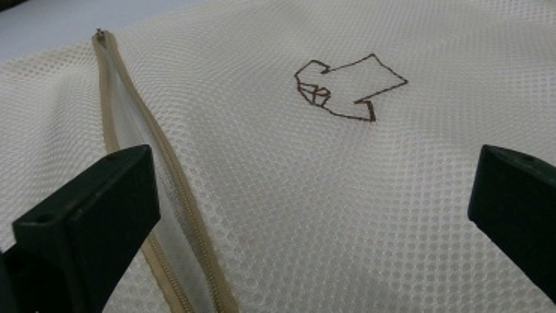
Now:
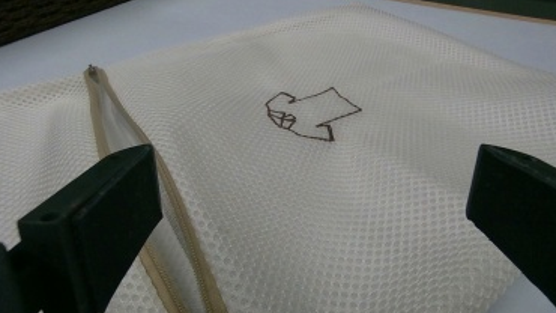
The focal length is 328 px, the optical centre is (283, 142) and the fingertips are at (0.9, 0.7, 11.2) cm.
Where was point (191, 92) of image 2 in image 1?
[209, 61]
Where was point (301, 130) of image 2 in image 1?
[336, 107]
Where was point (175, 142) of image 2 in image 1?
[190, 123]
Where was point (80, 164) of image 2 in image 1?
[85, 149]
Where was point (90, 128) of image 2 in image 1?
[98, 104]
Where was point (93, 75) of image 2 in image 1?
[102, 42]
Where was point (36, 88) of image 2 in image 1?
[43, 56]
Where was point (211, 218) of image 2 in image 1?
[225, 214]
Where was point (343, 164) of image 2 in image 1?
[386, 151]
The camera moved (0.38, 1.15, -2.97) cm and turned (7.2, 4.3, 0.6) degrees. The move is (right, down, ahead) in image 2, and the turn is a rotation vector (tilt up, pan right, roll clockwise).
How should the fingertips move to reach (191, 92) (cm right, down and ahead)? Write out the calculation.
Match in image 1: (209, 61)
Lens distortion: small
Corrected for the turn = (209, 61) rotated by (-7.2, -4.3, -0.6) degrees = (184, 103)
Shift in y = 103 - 92 = 11 px
Pixels from centre = 103 - 142 = -39 px
Depth = (focal length * move down - pixels from centre * move ahead) / shift = (328 * 1.15 - (-39) * (-2.97)) / 11 = (377.2 - 115.83) / 11 = 261.37 / 11 = 23.8 cm
Right of the camera = (x - centre x) * depth / focal length = (191 - 283) * 23.8 / 328 = -6.7 cm
Down from the camera = (y - centre y) * depth / focal length = (92 - 142) * 23.8 / 328 = -3.6 cm
Offset = (right, down, depth) - fingertips = (-6.7, -3.6, 23.8) - (0.9, 0.7, 11.2) = (-7.6, -4.3, 12.6) cm
Is that point where the fingertips would close? no
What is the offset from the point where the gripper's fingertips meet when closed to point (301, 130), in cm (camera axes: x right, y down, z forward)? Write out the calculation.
Match in image 1: (336, 107)
Lens distortion: small
Corrected for the turn = (336, 107) rotated by (-7.2, -4.3, -0.6) degrees = (311, 148)
Shift in y = 148 - 130 = 18 px
Pixels from centre = 148 - 142 = 6 px
Depth = (focal length * move down - pixels from centre * move ahead) / shift = (328 * 1.15 - 6 * (-2.97)) / 18 = (377.2 - (-17.82)) / 18 = 395.02 / 18 = 21.9 cm
Right of the camera = (x - centre x) * depth / focal length = (301 - 283) * 21.9 / 328 = 1.2 cm
Down from the camera = (y - centre y) * depth / focal length = (130 - 142) * 21.9 / 328 = -0.8 cm
Offset = (right, down, depth) - fingertips = (1.2, -0.8, 21.9) - (0.9, 0.7, 11.2) = (0.3, -1.5, 10.7) cm
Is that point where the fingertips would close? no
